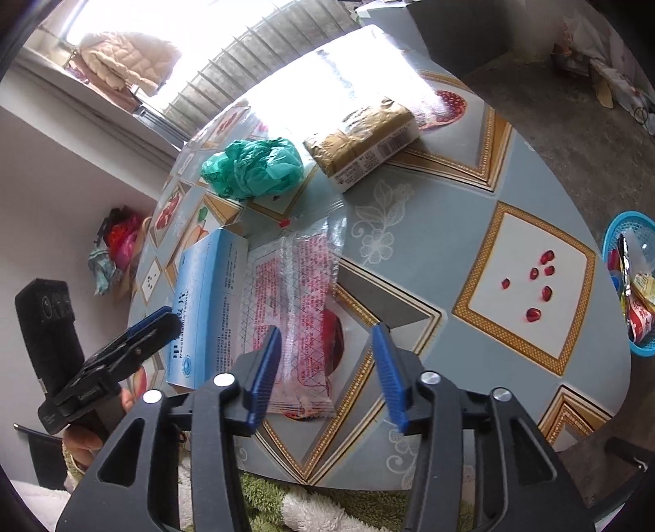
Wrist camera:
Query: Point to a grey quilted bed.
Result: not in this picture
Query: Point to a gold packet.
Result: x=364, y=139
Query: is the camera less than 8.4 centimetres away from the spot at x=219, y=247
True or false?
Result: false
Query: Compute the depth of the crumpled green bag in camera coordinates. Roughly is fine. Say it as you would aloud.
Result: seventeen centimetres
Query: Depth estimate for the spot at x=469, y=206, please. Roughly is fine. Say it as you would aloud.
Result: twelve centimetres
